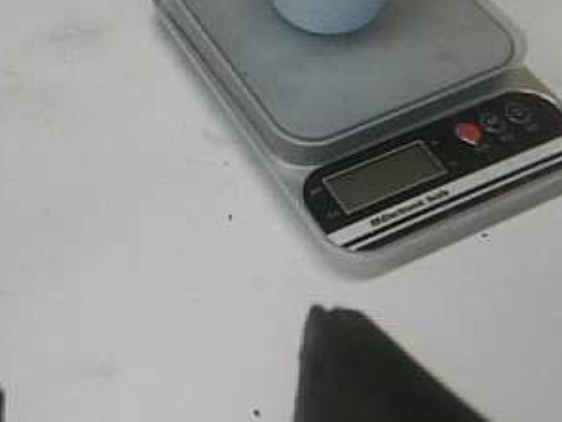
depth to the spot at pixel (183, 284)	0.42 m
viewer distance to the spot at pixel (223, 388)	0.39 m
depth of the spot at pixel (257, 107)	0.43 m
the spot at pixel (105, 318) ↔ the spot at pixel (257, 107) distance	0.12 m
